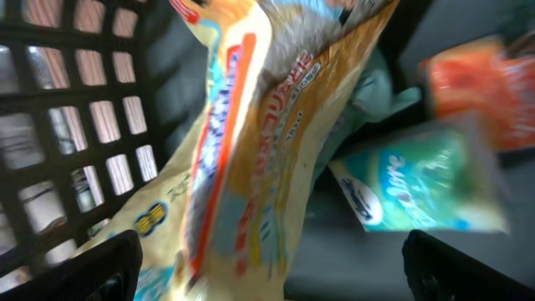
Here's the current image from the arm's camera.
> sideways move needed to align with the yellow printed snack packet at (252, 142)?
Just about 0.5 cm left.
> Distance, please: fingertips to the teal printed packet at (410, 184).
It measures 8.3 cm.
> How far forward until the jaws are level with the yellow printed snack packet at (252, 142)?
0.8 cm forward.
